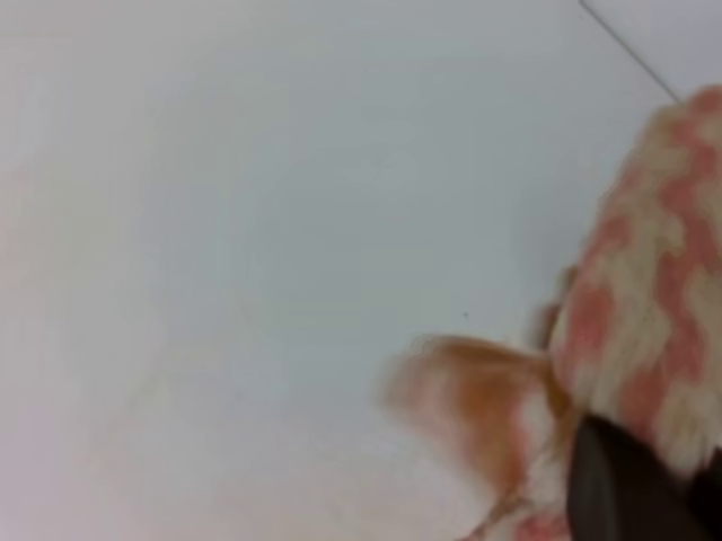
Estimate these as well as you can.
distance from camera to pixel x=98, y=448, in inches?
Roughly 12.5 inches.
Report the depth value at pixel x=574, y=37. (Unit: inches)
Roughly 13.5 inches.
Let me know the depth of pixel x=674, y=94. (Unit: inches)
Roughly 12.8 inches.
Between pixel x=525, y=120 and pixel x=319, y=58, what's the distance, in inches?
Roughly 4.3 inches.
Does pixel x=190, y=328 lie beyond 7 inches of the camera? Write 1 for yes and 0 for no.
1
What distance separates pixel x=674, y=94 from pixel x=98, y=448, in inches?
Roughly 12.4 inches.
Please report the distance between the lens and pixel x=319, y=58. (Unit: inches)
Roughly 14.0 inches.
